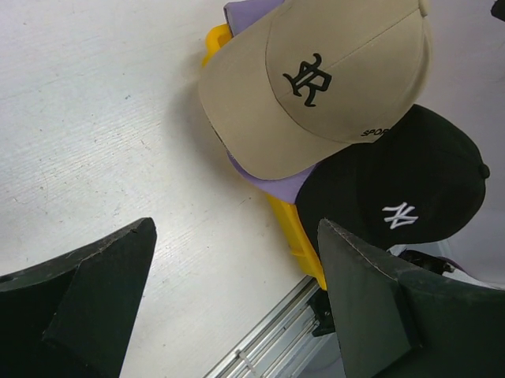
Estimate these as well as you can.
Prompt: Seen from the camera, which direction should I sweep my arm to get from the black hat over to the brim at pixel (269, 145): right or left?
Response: left

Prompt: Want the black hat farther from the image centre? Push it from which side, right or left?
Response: left

